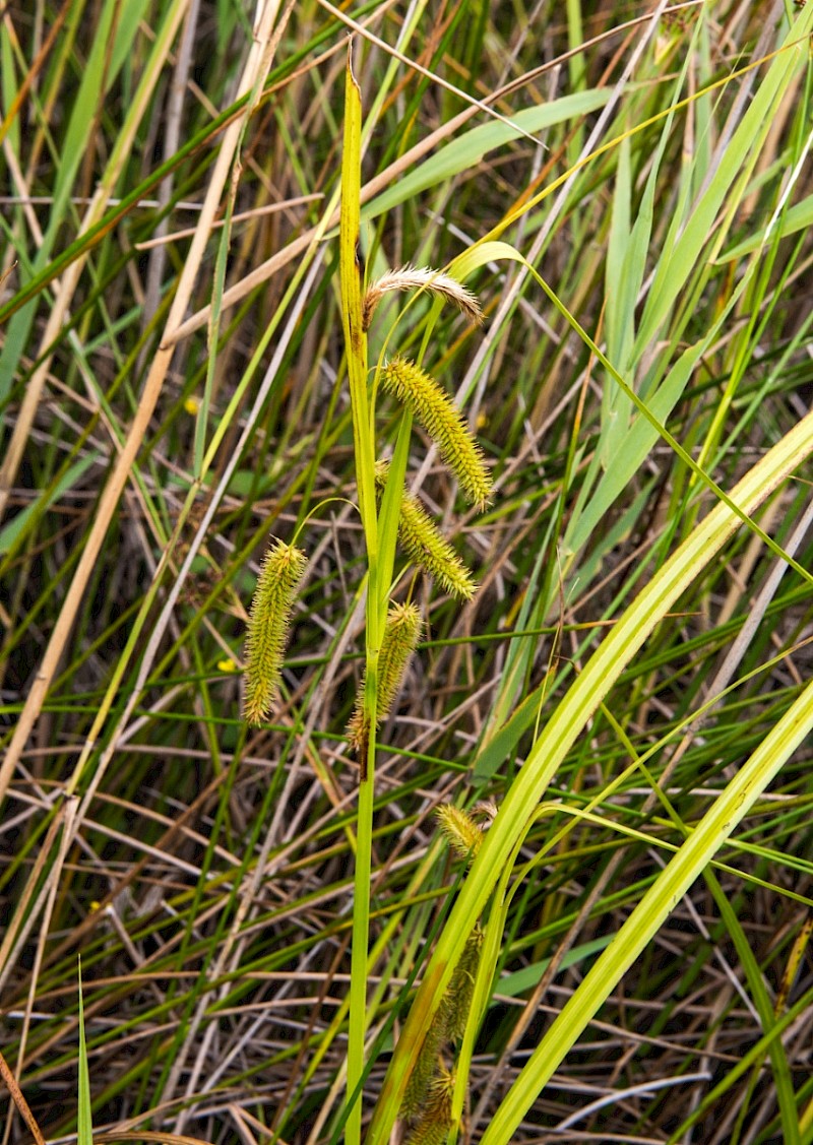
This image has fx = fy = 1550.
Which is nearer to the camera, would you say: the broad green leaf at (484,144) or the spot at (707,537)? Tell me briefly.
The spot at (707,537), it seems.
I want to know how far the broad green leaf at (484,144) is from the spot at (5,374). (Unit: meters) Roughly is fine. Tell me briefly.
Around 0.18 m, point to point.
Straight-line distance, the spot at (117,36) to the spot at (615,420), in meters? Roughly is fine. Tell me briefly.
My estimate is 0.21 m.
